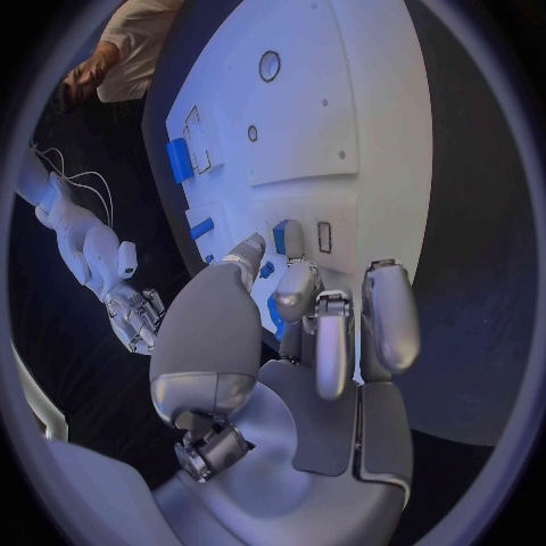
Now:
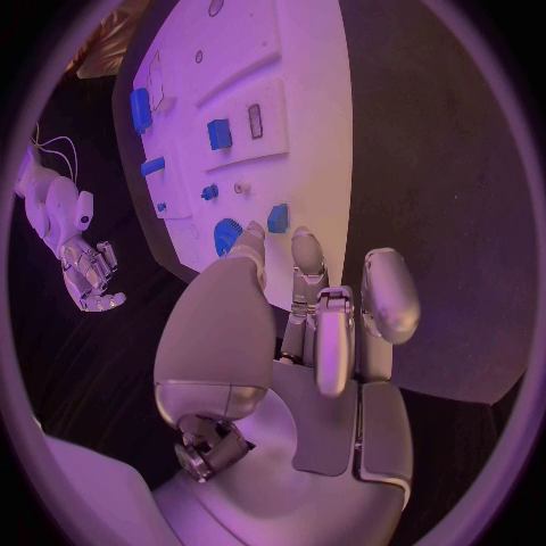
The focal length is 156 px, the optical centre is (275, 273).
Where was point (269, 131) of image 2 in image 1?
[338, 251]
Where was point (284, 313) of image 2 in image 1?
hidden
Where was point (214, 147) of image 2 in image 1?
[280, 252]
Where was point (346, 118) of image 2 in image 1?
[412, 258]
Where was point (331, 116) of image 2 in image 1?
[399, 253]
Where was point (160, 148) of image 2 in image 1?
[207, 207]
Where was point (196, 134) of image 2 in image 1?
[251, 214]
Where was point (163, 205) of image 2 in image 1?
[210, 256]
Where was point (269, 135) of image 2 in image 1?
[337, 255]
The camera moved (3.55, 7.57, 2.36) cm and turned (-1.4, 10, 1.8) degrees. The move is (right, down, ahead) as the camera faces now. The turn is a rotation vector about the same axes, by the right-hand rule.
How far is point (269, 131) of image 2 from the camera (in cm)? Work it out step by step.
Same point in image 1: (338, 251)
Lens distortion: too large to triangulate
Depth by eye: about 11.0 cm
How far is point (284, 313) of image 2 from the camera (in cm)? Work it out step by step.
Same point in image 1: hidden, so can't triangulate
Depth by eye: about 24.9 cm
